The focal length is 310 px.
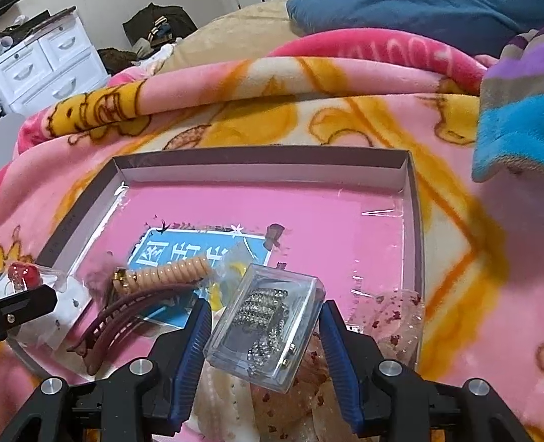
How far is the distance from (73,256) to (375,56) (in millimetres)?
420

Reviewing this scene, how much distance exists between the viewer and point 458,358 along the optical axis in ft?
0.47

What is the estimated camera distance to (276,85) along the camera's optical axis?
349 millimetres

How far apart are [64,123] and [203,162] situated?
0.32 metres

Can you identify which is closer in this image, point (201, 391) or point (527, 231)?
point (201, 391)

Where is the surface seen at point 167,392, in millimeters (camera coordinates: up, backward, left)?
(-44, -68, 27)

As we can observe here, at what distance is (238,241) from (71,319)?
159 mm

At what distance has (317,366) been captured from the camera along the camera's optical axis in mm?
139

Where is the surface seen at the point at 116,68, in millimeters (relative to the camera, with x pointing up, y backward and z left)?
(822, -1356, 821)

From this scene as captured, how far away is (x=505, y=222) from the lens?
0.19 meters

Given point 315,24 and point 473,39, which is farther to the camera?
point 315,24

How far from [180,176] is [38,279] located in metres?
0.18

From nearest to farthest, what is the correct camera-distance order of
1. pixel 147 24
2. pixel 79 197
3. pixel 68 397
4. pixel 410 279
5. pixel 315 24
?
pixel 68 397 → pixel 410 279 → pixel 79 197 → pixel 315 24 → pixel 147 24

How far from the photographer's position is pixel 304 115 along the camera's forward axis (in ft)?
1.11

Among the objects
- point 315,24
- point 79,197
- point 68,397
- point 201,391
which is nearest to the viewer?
point 68,397

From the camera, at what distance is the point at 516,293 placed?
153 millimetres

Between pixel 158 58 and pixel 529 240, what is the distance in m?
0.93

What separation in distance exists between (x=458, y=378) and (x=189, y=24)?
7.676ft

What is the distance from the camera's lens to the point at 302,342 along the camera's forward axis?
10.5cm

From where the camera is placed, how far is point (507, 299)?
0.15 meters

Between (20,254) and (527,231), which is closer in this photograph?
(527,231)

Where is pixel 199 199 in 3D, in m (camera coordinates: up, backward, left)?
(0.020, -0.284, 0.067)

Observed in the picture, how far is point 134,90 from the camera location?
0.38 metres
